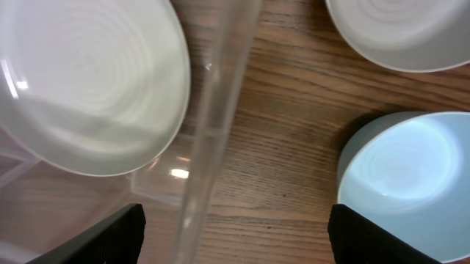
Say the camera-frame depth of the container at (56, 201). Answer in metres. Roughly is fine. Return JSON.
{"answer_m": 0.27}
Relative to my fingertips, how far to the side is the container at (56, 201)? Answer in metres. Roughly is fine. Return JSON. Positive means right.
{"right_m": -0.20}
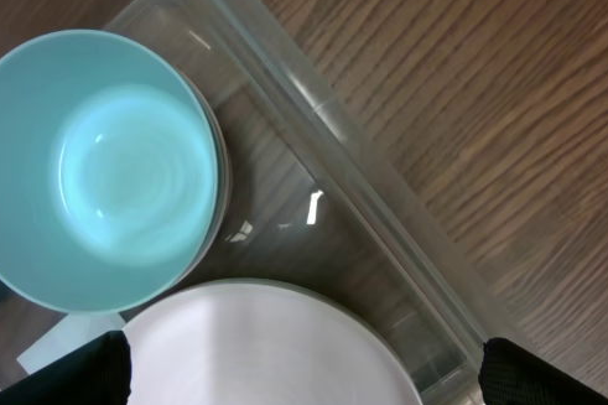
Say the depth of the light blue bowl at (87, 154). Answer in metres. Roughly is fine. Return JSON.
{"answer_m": 0.21}
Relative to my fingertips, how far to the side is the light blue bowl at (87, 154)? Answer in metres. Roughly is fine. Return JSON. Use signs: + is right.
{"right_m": -0.12}
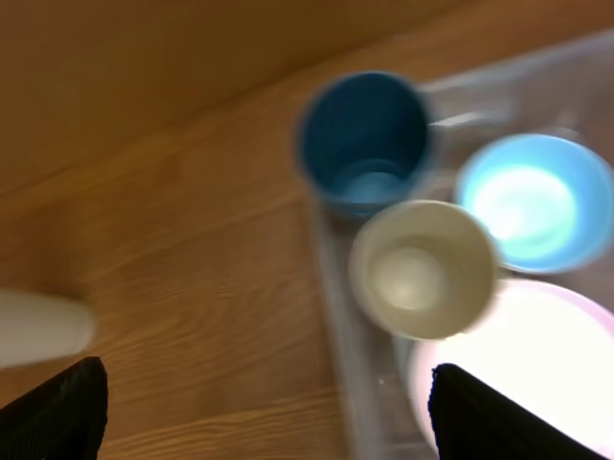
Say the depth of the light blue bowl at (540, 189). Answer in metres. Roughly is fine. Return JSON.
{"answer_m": 0.38}
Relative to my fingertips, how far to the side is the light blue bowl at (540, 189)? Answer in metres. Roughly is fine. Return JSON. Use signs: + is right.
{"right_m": 0.25}
